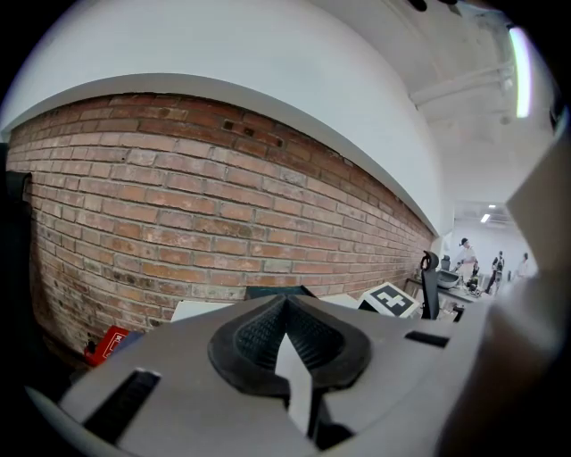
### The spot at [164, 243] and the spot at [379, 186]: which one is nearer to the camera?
It's the spot at [164, 243].

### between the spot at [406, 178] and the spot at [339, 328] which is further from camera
The spot at [406, 178], by depth.

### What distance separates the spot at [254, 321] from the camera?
Around 0.068 m.

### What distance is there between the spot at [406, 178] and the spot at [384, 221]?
~0.326 m

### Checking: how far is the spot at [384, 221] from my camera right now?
Around 0.812 m.

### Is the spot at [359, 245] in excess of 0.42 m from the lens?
yes

